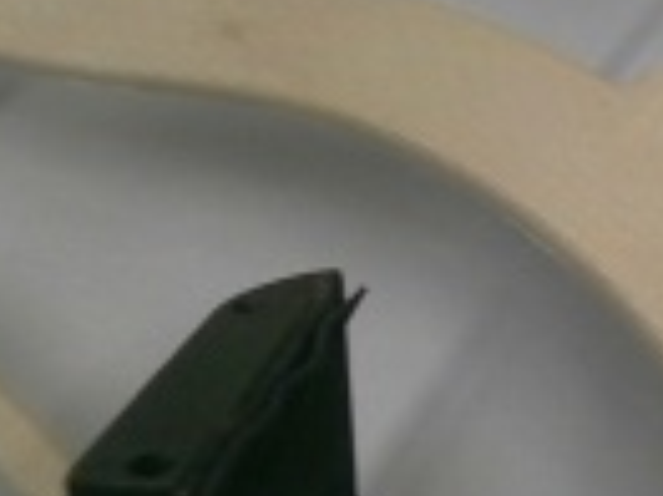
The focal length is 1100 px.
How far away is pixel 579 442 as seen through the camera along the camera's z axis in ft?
0.38

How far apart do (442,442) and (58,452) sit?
0.04 m

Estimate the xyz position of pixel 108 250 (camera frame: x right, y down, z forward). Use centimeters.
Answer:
(-2.5, 0.0, 13.5)

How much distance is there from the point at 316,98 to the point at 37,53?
37mm

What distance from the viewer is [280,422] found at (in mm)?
75

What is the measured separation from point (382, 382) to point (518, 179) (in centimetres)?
2.7

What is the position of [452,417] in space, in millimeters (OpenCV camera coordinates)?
(14, 19, 120)

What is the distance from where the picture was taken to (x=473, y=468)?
0.385 ft

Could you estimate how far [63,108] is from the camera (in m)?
0.14

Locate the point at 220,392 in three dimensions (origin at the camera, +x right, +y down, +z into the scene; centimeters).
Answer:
(-0.7, 0.9, 7.5)

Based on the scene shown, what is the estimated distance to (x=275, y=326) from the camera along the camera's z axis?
0.08 metres

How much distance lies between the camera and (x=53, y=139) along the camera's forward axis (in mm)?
143

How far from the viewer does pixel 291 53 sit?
5.19 inches

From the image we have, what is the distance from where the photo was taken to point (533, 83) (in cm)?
12.2

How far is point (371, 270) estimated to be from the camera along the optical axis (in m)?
0.13
